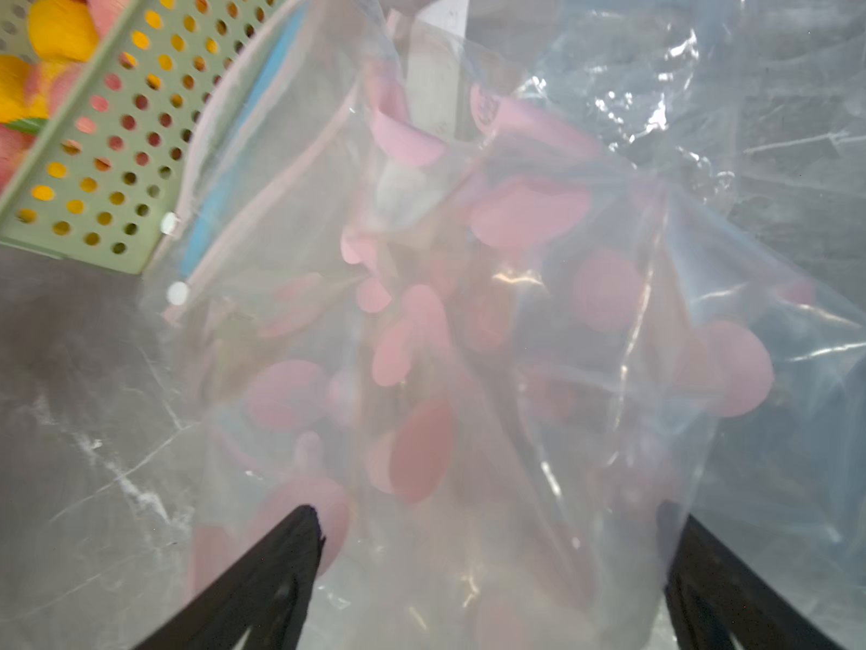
From the fingertips, how far forward (along the gripper axis) is the basket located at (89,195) (m)?
0.172 m

Can you confirm the basket lies to the right of the end effector?
no

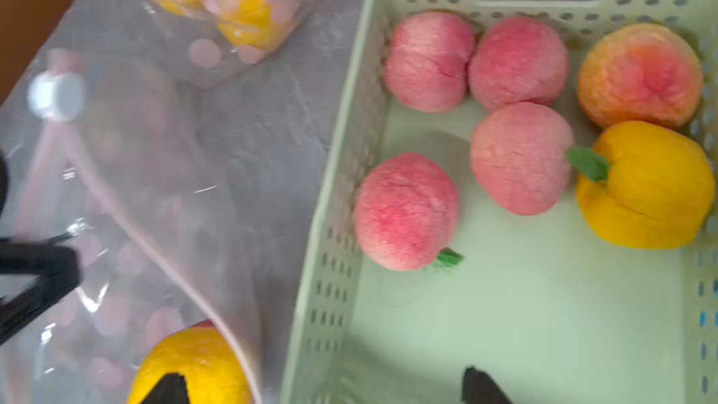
From the fingertips, how far forward (along the gripper axis) is the yellow fruit located at (645,192) (m)?
0.143 m

Can you confirm the yellow fruit located at (645,192) lies to the right of the end effector?
yes

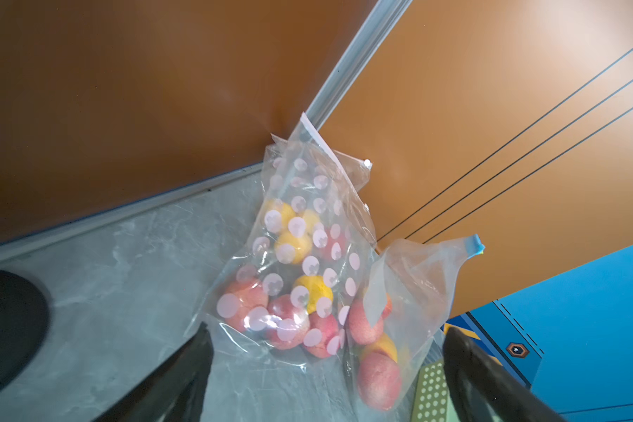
From the fingertips, how far forward (along the gripper axis) is the yellow fruit located at (313,282) (m)?
0.189 m

Can you confirm the yellow fruit located at (313,282) lies to the right of the end effector?
no

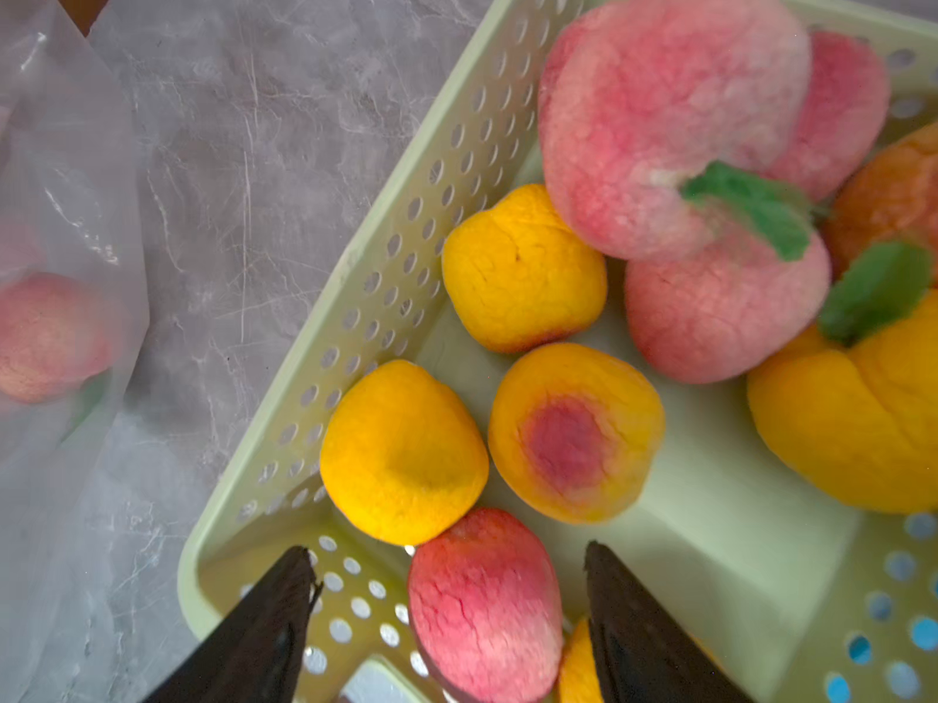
From the fingertips, how far forward (along the gripper axis) is the basket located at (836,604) (m)?
0.030 m

Can you confirm the basket lies to the right of the end effector?
yes

